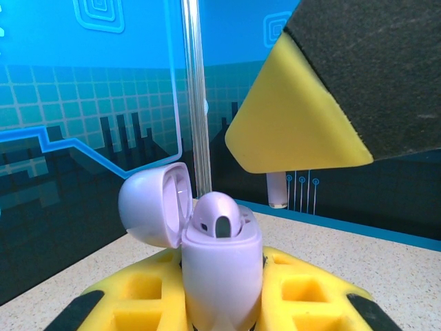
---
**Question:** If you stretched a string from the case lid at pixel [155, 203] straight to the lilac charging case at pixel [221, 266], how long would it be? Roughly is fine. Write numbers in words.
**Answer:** Twenty millimetres.

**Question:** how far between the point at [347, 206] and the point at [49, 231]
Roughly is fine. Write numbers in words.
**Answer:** Six hundred eighty-two millimetres.

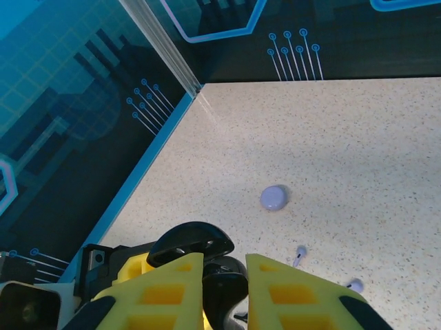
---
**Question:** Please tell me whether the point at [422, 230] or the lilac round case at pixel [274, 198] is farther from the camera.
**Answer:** The lilac round case at pixel [274, 198].

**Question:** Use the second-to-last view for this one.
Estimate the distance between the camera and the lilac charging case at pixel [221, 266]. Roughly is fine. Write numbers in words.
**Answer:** Fifty-seven millimetres.

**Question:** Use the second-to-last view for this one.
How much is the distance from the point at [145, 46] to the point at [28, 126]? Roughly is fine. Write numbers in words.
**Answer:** Three hundred forty-three millimetres.

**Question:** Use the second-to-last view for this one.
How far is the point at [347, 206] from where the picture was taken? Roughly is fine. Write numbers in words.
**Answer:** Six hundred eighty-one millimetres.

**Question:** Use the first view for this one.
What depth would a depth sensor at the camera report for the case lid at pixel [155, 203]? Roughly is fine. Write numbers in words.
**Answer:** Sixty millimetres.

